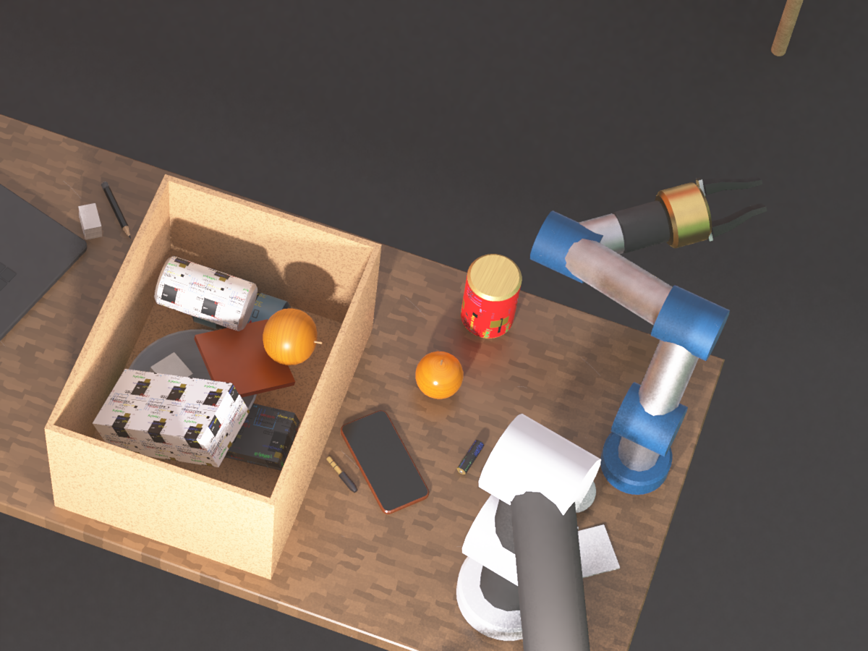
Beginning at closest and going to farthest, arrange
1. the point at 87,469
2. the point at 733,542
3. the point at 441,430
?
1. the point at 87,469
2. the point at 441,430
3. the point at 733,542

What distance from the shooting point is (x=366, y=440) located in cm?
325.5

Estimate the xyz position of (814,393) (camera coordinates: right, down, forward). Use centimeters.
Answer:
(66.7, 12.0, 426.7)

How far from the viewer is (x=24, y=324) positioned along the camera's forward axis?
3313 millimetres

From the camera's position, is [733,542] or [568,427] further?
[733,542]

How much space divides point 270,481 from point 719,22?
5.927ft

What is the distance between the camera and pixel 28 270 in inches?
131.53

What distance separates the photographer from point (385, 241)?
4356 mm

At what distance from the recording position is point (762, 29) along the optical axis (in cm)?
465.9

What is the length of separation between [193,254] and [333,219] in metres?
1.062

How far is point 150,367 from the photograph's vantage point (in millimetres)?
3234

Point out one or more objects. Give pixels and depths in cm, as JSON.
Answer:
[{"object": "pencil", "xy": [116, 207], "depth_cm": 340.5}, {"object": "box", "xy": [265, 437], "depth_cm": 319.9}]

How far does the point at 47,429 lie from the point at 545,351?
2.400ft

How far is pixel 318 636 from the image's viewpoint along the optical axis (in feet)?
13.022

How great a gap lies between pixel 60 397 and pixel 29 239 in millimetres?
419

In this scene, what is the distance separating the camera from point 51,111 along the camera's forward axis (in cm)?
444.0

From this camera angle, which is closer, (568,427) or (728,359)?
(568,427)

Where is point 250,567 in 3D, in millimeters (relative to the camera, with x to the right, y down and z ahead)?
(-236, 312, 3142)
